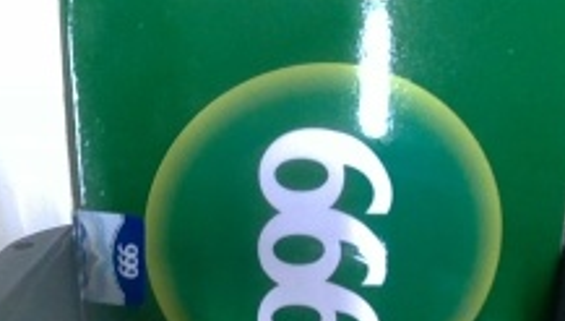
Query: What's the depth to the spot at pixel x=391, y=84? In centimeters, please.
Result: 7.5 centimeters
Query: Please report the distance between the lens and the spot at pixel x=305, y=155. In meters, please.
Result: 0.076 meters
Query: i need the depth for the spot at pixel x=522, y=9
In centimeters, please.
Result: 7.3 centimeters
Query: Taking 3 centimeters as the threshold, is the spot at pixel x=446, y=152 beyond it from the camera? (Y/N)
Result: Y
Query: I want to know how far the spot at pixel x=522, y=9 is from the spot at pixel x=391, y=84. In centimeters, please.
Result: 1.8 centimeters
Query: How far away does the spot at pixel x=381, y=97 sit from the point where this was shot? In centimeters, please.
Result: 7.5 centimeters
